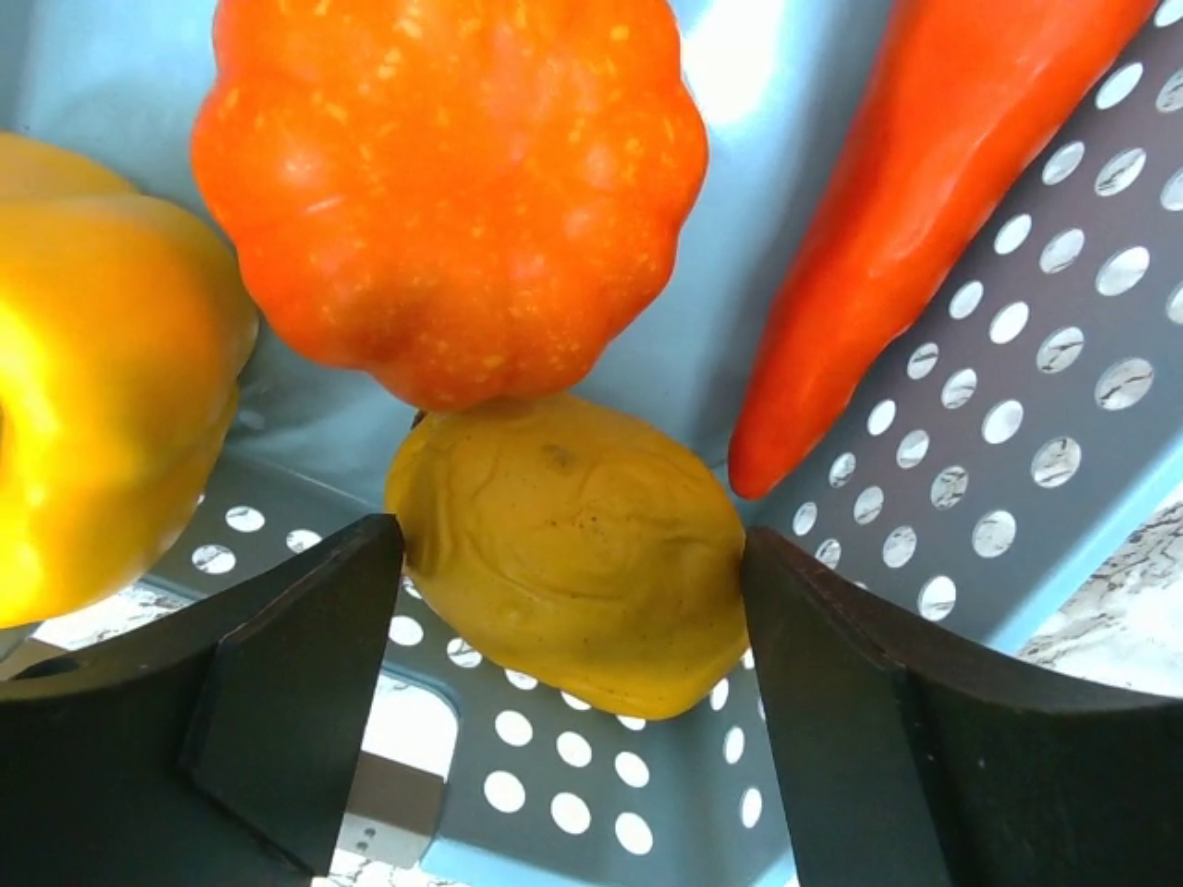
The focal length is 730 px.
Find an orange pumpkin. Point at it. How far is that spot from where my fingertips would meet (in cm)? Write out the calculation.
Where the fingertips would meet: at (565, 543), depth ≈ 14.9 cm
Orange pumpkin: at (450, 185), depth ≈ 10.5 cm
Forward = object depth - fingertip depth = 10.5 - 14.9 = -4.4 cm
Right of the fingertips ≈ -1.5 cm
Down from the fingertips ≈ -5.8 cm
Total distance = sqrt(forward^2 + right^2 + down^2) = sqrt((-4.4)^2 + (-1.5)^2 + (-5.8)^2) = 7.4 cm
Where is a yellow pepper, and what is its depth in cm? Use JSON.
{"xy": [130, 322], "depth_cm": 10.9}
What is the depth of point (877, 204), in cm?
13.3
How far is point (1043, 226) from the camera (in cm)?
13.5
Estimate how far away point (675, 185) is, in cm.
11.1
